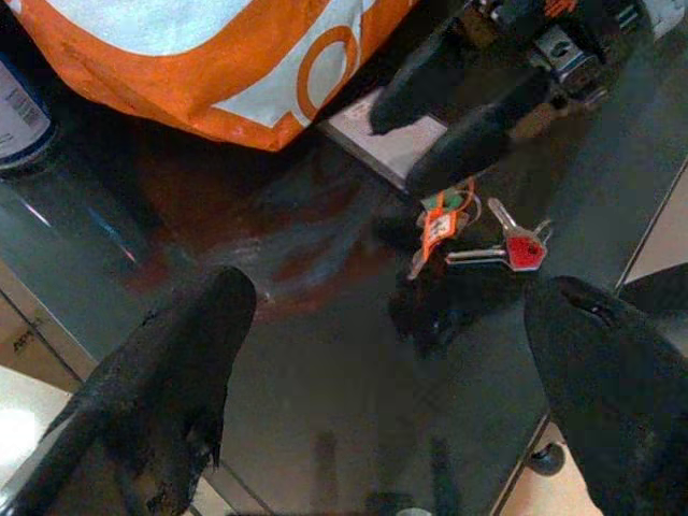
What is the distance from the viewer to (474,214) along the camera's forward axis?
241 millimetres

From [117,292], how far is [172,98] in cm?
10.7

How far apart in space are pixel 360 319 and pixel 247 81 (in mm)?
139

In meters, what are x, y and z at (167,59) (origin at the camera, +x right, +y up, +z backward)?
(-0.087, 0.096, -0.209)

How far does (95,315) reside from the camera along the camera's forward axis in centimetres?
22.8

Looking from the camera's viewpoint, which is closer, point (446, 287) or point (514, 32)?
point (514, 32)

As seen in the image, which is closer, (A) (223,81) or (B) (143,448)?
(B) (143,448)

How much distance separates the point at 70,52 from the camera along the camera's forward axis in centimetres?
22.1

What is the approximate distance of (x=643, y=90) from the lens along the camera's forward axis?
0.279 metres

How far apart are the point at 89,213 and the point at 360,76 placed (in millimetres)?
194

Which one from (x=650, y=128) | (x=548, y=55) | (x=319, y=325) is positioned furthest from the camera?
(x=650, y=128)

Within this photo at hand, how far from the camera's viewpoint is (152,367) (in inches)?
2.46

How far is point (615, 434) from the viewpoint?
0.070 metres

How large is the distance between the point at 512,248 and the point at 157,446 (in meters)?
0.201

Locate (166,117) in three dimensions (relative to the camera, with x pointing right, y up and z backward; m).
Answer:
(-0.102, 0.080, -0.245)

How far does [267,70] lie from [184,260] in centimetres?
11.2

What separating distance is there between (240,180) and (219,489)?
16.6cm

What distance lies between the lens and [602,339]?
0.240 feet

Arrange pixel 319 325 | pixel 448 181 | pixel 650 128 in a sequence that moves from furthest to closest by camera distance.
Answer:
pixel 650 128
pixel 319 325
pixel 448 181

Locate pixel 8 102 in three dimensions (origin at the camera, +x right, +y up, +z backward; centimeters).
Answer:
(-21.1, 9.7, -27.0)

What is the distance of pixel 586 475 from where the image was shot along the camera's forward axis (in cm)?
7.6

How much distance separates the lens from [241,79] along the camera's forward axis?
22.8cm

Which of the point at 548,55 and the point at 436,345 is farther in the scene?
the point at 436,345
